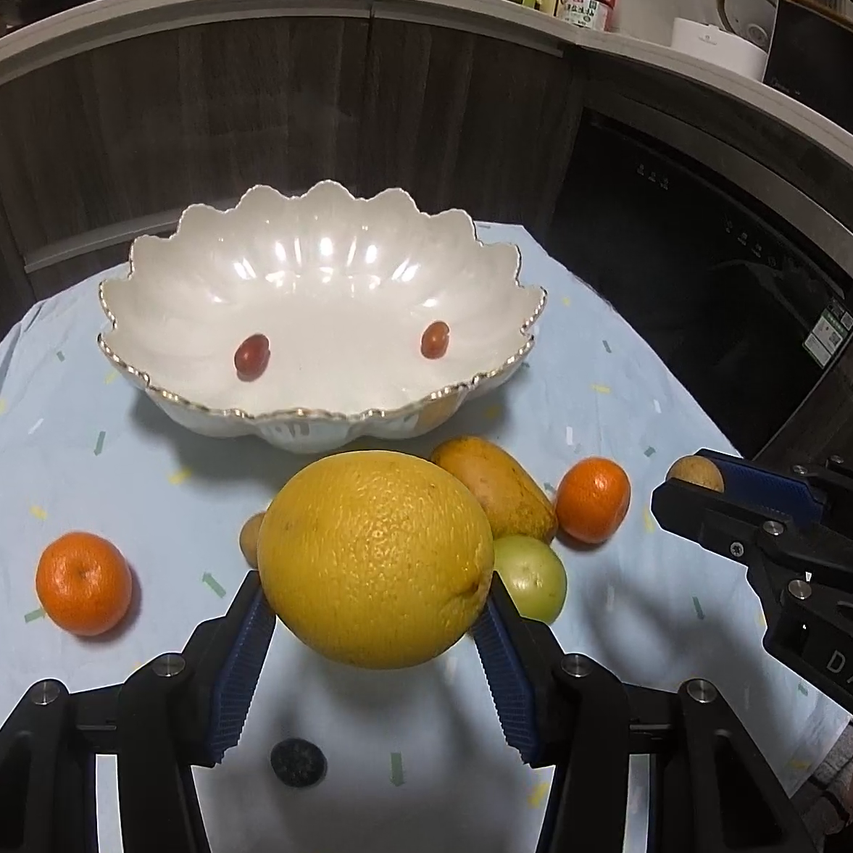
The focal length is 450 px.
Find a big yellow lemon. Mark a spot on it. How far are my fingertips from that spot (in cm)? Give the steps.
Where the fingertips would meet: pixel (371, 583), depth: about 13.1 cm
Big yellow lemon: pixel (375, 548), depth: about 8.2 cm
Forward = object depth - fingertip depth = 8.2 - 13.1 = -4.9 cm
Right of the fingertips: about 0.1 cm
Down from the fingertips: about -2.0 cm
Total distance = sqrt(forward^2 + right^2 + down^2) = sqrt((-4.9)^2 + 0.1^2 + (-2.0)^2) = 5.3 cm
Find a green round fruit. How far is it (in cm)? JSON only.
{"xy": [531, 570], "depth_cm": 16.7}
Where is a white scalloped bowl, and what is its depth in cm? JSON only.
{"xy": [342, 280], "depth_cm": 34.5}
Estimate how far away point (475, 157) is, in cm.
64.0
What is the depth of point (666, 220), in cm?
49.6
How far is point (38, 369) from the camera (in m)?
0.267
